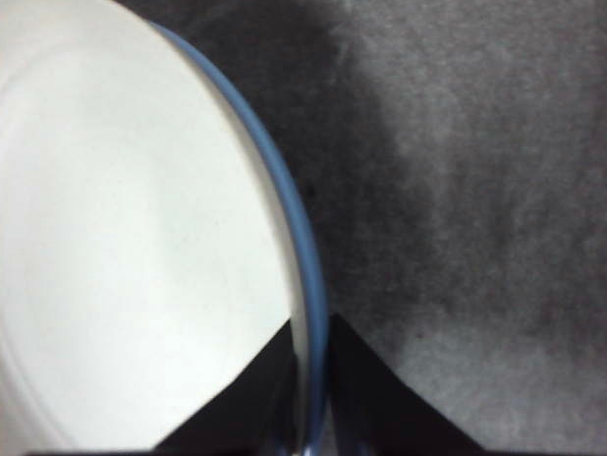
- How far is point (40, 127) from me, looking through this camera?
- Point (40, 127) sits about 18.0 cm away.
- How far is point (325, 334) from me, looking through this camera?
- Point (325, 334) sits about 10.4 cm away.
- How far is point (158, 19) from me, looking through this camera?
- Point (158, 19) sits about 16.7 cm away.
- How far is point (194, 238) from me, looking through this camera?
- Point (194, 238) sits about 15.5 cm away.
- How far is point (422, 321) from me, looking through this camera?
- Point (422, 321) sits about 13.0 cm away.
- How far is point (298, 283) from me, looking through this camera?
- Point (298, 283) sits about 10.5 cm away.
